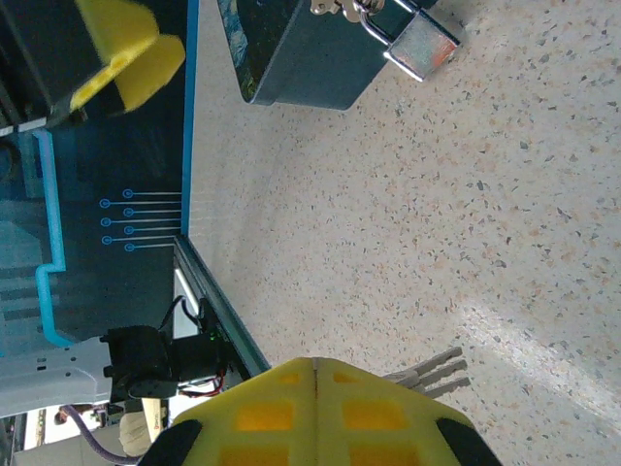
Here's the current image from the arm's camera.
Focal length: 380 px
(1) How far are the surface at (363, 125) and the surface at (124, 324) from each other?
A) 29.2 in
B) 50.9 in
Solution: A
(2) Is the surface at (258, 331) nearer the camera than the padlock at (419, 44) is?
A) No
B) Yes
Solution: A
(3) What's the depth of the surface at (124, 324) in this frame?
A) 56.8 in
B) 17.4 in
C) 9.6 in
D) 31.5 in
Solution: D
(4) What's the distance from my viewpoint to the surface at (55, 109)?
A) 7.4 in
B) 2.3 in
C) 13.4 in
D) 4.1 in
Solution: A
